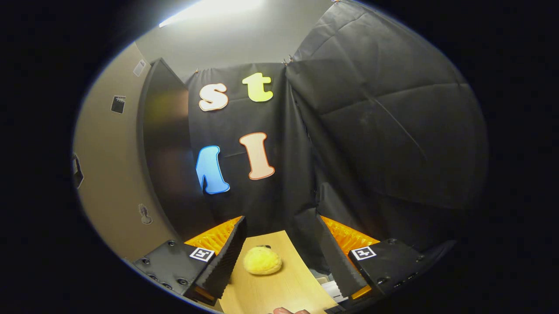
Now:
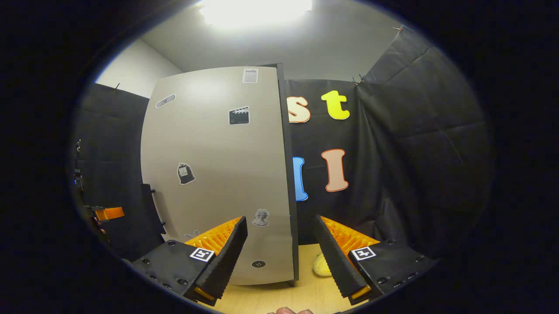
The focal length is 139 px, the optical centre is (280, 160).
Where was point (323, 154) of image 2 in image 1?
[241, 140]
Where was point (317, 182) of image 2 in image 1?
[238, 170]
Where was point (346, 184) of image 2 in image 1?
[271, 170]
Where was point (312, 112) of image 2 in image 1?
[231, 98]
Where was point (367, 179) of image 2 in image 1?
[297, 162]
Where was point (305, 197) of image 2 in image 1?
[226, 188]
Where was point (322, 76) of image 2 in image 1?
[249, 61]
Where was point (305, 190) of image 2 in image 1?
[226, 180]
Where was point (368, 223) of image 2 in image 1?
[309, 211]
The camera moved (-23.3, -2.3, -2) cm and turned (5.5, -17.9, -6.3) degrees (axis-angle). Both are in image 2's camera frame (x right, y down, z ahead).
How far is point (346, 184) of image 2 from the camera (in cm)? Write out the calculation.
Same point in image 1: (271, 170)
Lens distortion: too large to triangulate
Depth ≈ 84.0 cm
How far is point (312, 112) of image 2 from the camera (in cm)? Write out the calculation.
Same point in image 1: (231, 98)
Lens distortion: too large to triangulate
Depth ≈ 88.1 cm
